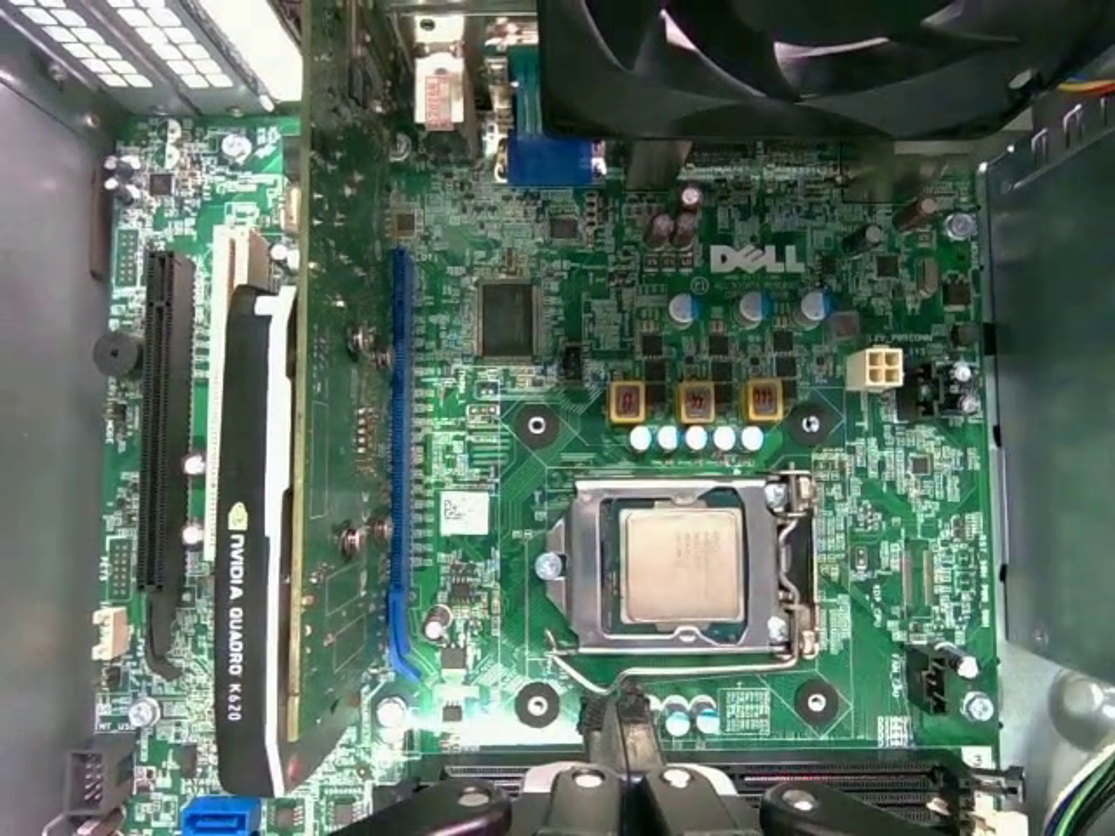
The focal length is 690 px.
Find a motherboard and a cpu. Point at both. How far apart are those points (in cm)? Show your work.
Motherboard: pixel (575, 227), depth ~ 19.1 cm
Cpu: pixel (685, 572), depth ~ 18.1 cm
Gap across the image ~ 9.8 cm
Depth gap = 19.1 - 18.1 = 1.0 cm
Distance = sqrt(gap across the image**2 + depth gap**2) = sqrt(9.8**2 + 1.0**2) = 9.9 cm
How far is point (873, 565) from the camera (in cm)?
18.7
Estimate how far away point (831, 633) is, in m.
0.186
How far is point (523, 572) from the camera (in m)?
0.186
